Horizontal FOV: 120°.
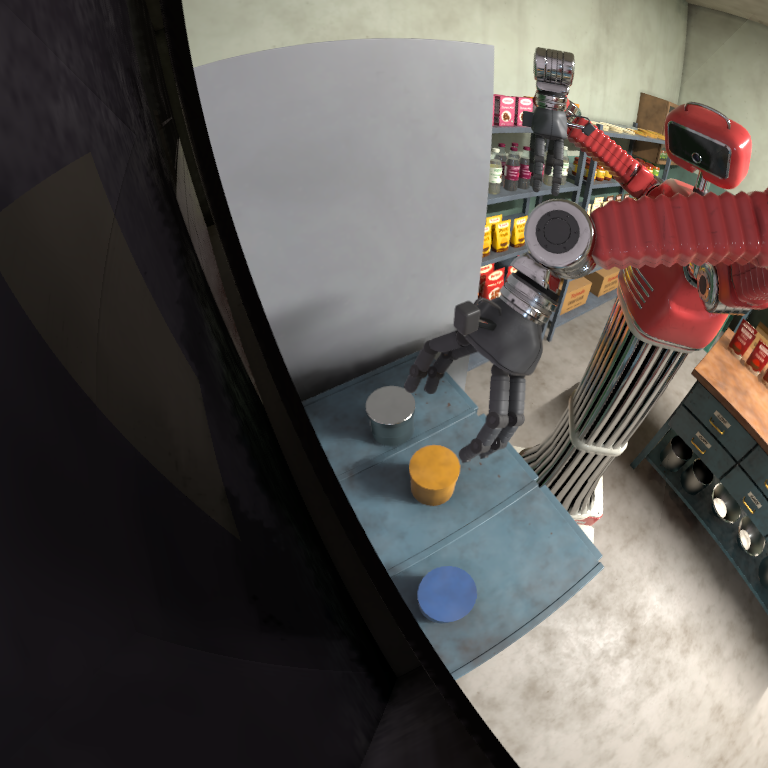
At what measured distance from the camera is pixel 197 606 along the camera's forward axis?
0.20m

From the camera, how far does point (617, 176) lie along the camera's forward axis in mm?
752

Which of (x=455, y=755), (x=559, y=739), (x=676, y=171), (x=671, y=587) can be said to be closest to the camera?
(x=455, y=755)

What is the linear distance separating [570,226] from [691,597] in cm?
214.1

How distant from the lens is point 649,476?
1721mm

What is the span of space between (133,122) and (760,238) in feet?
3.58

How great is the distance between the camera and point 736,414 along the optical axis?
1027 millimetres

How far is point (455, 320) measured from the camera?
1.062 ft

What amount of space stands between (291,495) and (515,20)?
2435 millimetres

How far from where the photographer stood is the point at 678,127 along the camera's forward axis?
421 millimetres

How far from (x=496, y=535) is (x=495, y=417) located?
215 millimetres

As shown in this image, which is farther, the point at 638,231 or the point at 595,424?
the point at 595,424

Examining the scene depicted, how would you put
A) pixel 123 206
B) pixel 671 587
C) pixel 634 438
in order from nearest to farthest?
1. pixel 123 206
2. pixel 671 587
3. pixel 634 438

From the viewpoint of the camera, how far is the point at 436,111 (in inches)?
16.74

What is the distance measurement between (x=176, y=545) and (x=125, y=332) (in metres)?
0.20

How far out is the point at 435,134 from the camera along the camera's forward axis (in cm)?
45.2

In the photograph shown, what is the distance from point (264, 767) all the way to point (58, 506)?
0.19 metres

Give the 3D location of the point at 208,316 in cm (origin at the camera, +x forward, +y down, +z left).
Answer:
(107.7, -21.8, 56.6)

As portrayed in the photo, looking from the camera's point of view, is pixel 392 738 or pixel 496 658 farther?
pixel 496 658

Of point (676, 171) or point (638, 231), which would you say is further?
point (676, 171)

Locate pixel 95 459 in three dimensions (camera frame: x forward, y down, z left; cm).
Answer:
(16.2, 4.3, 16.6)

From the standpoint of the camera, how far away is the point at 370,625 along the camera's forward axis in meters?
1.40

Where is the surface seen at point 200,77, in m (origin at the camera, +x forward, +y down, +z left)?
(0.267, -0.336, 0.201)
